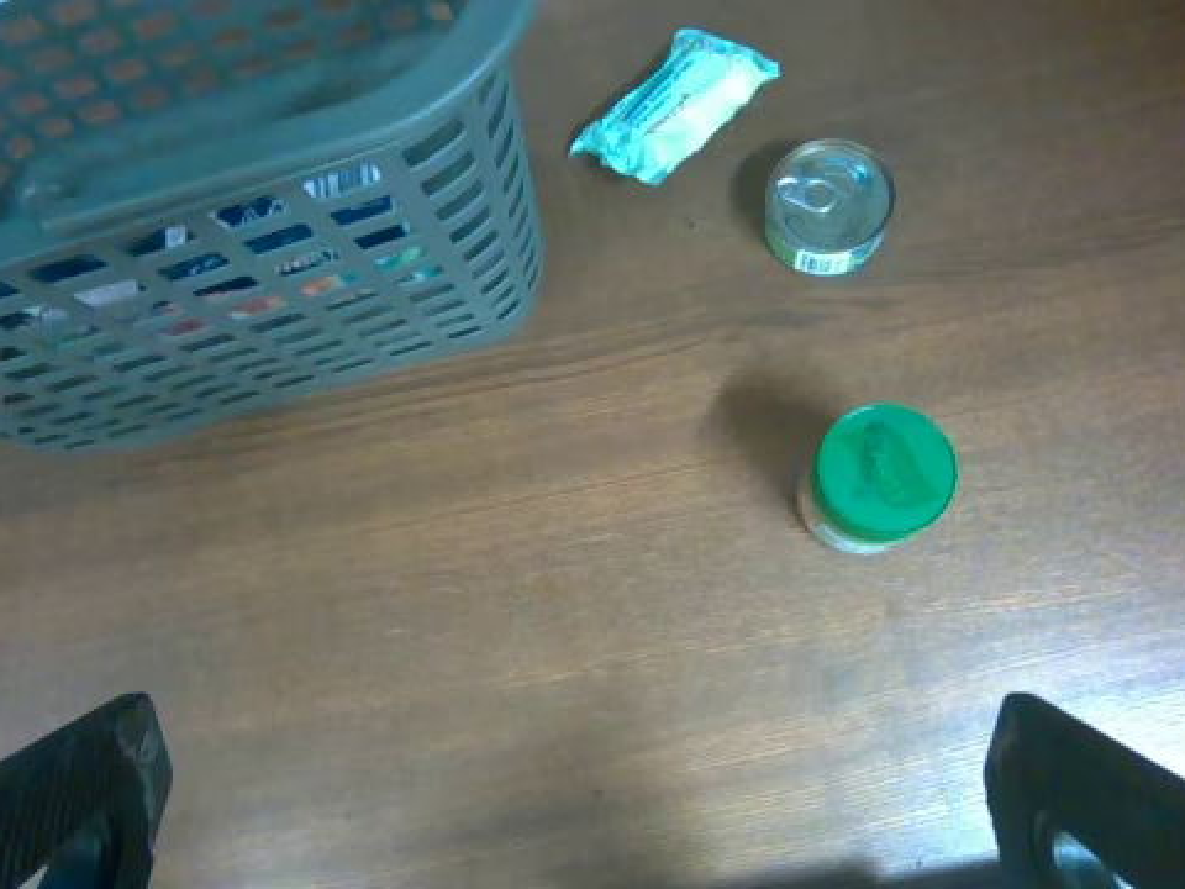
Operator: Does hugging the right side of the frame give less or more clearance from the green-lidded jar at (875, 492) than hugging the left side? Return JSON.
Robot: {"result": "less"}
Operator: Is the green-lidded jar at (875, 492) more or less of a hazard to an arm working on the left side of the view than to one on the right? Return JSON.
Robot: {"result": "less"}
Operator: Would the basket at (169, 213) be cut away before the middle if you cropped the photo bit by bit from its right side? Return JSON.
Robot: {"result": "no"}
